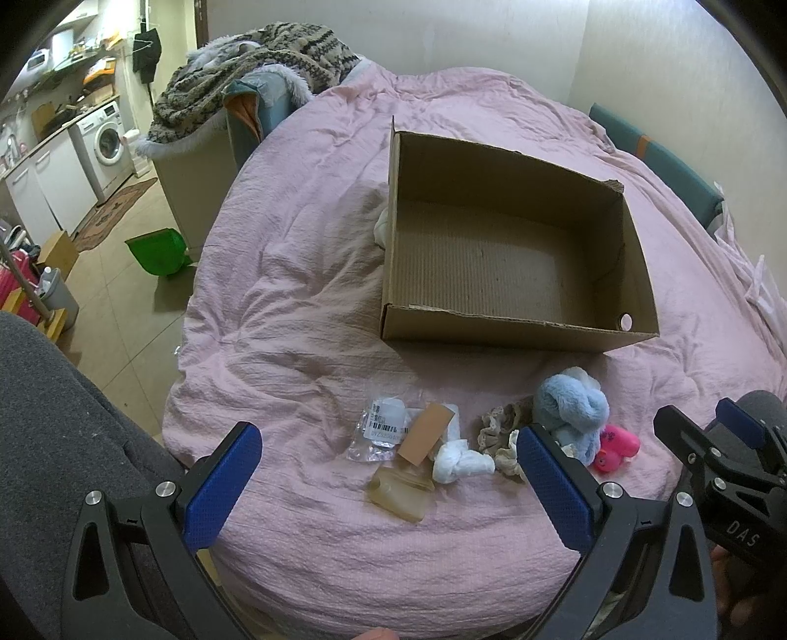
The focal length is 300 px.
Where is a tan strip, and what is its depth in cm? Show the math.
Pixel: (426, 433)
Endpoints: (405, 460), (444, 405)
Size in the image = sqrt((444 - 405)^2 + (460 - 405)^2) = 67 px
True size ≈ 5.2 cm
Distance = focal length * true size / size in the image = 300 * 5.2 / 67 = 23.3 cm
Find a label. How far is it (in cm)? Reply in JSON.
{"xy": [379, 429], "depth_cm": 22.3}
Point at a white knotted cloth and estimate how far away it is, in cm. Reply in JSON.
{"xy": [460, 463], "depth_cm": 20.1}
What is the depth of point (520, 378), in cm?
27.4
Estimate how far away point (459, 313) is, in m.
0.205
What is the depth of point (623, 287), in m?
0.275
